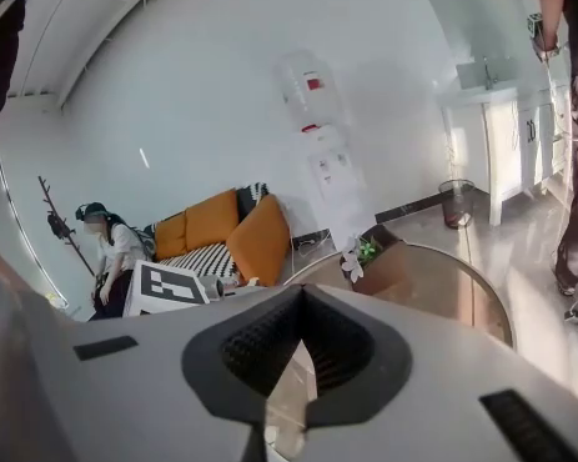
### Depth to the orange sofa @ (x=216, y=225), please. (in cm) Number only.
122.0

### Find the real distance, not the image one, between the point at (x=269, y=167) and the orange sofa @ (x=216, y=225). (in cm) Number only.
51.1

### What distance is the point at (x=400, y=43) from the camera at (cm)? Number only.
65.8

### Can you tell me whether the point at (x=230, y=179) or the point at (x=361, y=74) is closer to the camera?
point at (x=361, y=74)

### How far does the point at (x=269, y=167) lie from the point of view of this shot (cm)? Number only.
120.2

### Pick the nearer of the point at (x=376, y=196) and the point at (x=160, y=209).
point at (x=376, y=196)

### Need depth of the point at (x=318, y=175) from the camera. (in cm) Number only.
93.1

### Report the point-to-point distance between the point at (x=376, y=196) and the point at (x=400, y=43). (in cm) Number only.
101.9

